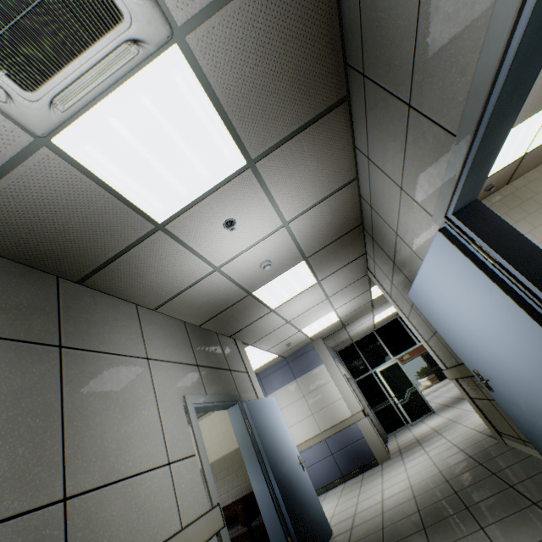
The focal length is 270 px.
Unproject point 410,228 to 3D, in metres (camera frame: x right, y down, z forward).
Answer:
(1.39, -0.43, 2.70)

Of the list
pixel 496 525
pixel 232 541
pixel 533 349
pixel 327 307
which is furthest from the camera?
pixel 327 307

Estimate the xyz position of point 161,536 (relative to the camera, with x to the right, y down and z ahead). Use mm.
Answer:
(-795, 1924, 1964)

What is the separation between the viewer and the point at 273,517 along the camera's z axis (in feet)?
11.0

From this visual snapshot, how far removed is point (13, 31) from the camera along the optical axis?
4.02 ft

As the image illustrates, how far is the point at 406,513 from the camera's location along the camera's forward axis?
343 cm

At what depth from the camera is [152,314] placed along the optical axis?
339 cm

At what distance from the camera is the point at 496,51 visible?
105cm

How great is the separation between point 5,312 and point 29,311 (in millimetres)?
155

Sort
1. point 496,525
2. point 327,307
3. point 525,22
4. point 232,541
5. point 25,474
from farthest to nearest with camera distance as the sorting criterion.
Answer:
point 327,307 → point 232,541 → point 496,525 → point 25,474 → point 525,22

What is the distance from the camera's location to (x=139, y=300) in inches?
125

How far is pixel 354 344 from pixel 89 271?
10134 millimetres

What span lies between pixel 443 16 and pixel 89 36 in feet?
5.45

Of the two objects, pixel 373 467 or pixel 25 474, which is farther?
pixel 373 467

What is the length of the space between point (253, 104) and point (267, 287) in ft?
8.91

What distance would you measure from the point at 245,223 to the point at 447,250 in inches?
73.7

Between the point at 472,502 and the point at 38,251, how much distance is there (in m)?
4.85

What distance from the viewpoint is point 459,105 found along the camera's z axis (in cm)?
138

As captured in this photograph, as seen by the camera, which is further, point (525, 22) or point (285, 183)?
point (285, 183)

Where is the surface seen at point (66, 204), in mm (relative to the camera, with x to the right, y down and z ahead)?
(-1487, -483, 1971)

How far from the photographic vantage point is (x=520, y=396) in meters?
2.21

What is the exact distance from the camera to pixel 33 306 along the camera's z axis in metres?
2.09

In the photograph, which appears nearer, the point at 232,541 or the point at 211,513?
the point at 211,513
